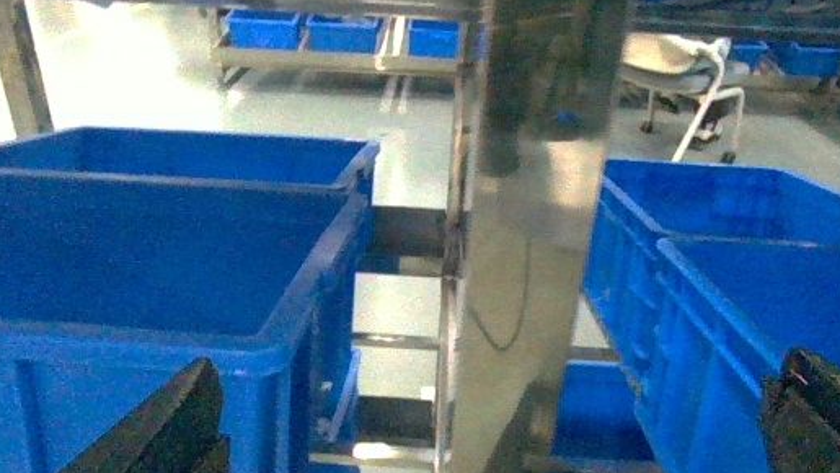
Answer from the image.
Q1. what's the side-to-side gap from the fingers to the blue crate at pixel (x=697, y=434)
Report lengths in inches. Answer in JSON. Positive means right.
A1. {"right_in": 6.8}

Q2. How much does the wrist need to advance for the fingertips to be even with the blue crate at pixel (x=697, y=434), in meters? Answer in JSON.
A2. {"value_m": 0.247}

